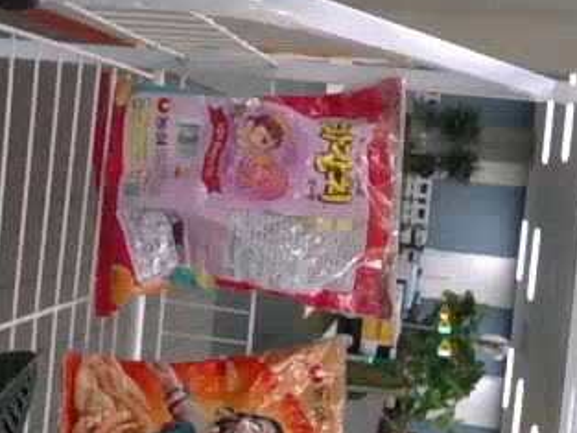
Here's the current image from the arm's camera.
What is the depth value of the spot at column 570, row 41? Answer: The depth is 1.725 m.
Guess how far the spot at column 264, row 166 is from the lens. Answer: Estimated at 0.504 m.
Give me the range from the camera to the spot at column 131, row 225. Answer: That's 0.508 m.
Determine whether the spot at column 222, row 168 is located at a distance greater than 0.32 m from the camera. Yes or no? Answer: yes
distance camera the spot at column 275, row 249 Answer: It's about 0.512 m away.
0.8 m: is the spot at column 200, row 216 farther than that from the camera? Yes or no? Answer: no
